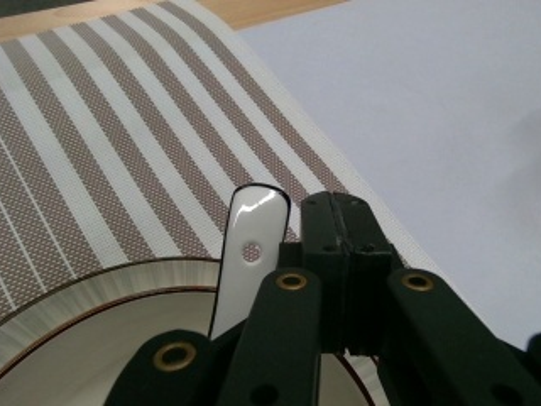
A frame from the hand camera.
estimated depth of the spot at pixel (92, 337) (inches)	4.2
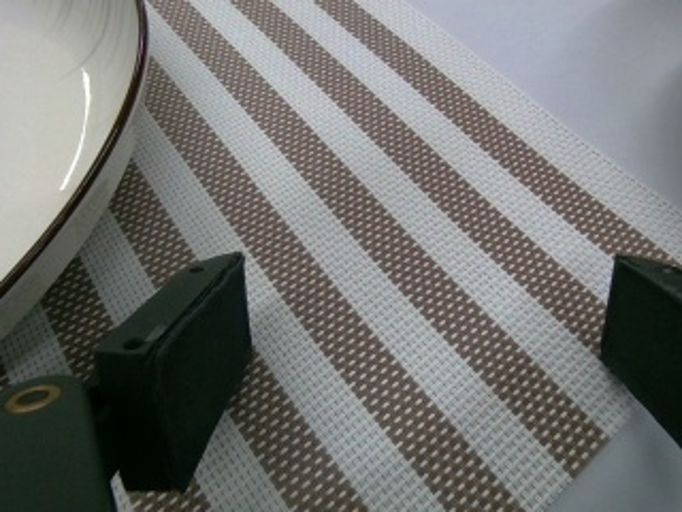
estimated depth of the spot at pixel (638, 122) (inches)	5.0
